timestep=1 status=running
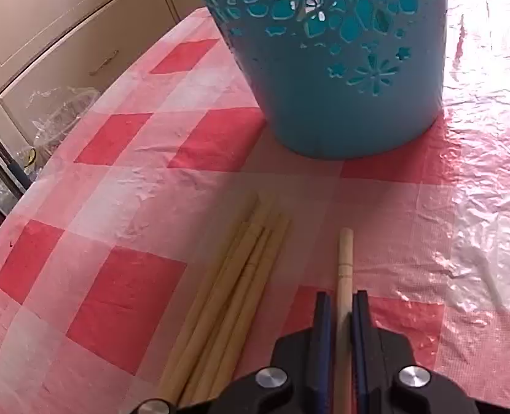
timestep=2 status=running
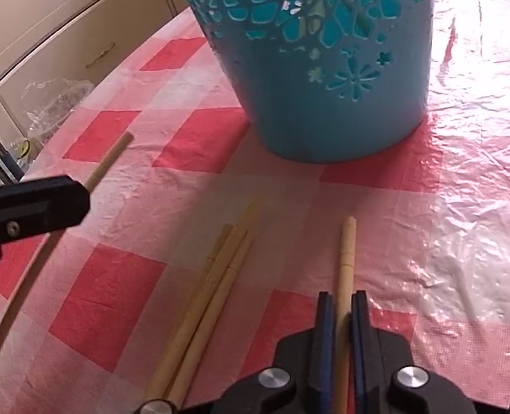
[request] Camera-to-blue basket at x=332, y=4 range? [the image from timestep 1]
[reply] 11.6 cm.
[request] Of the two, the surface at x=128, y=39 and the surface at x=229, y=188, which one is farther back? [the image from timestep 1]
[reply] The surface at x=128, y=39.
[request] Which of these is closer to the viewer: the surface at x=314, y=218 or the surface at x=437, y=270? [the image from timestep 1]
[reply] The surface at x=437, y=270.
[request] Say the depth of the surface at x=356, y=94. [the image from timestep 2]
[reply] 14.6 cm.
